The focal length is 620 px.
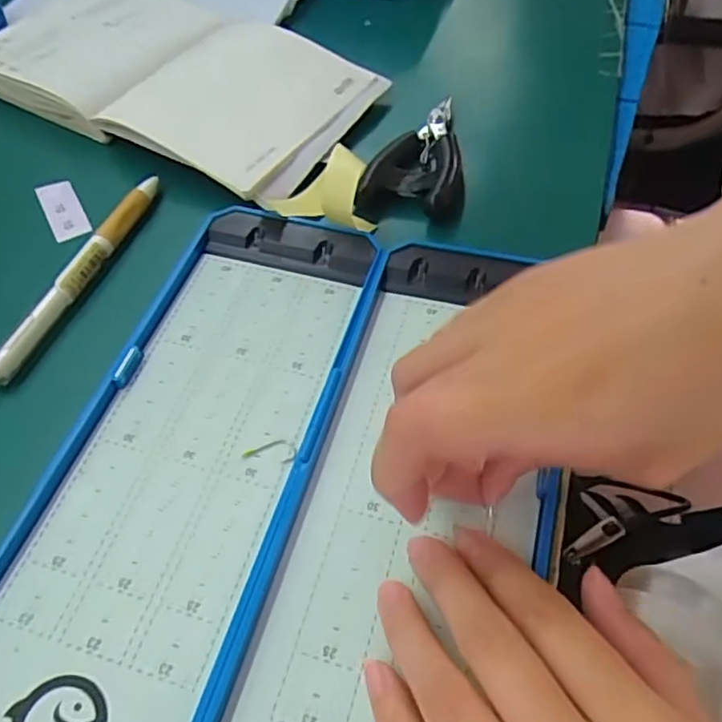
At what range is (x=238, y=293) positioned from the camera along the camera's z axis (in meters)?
0.286

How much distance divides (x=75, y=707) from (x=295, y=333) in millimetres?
157

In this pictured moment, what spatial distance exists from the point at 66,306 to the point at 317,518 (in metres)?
0.157

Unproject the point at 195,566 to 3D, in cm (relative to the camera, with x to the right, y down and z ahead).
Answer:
(-5.7, 7.1, 20.9)

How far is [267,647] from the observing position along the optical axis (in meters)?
0.194

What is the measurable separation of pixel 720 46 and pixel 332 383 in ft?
2.345

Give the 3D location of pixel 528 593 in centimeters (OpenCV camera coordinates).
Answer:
(4.8, 6.7, 18.0)

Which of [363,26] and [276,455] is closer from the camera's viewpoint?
[276,455]

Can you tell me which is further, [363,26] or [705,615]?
[363,26]

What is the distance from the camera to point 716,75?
749 millimetres

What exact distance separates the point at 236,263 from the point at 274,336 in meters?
0.050

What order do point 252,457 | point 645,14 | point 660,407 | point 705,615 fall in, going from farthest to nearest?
point 645,14 → point 705,615 → point 252,457 → point 660,407

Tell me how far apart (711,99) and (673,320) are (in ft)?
2.514

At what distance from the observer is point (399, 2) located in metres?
0.469

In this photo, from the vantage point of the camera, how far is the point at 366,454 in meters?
0.236

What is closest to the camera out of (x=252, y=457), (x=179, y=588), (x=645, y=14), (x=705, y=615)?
(x=179, y=588)

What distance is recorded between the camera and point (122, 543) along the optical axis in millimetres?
214

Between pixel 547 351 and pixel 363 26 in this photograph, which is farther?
pixel 363 26

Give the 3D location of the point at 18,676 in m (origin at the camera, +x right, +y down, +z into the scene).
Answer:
(-0.107, 0.099, 0.188)

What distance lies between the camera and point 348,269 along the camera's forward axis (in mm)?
290

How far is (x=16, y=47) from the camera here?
15.55 inches

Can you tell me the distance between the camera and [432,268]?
0.939 ft

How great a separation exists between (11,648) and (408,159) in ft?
0.929
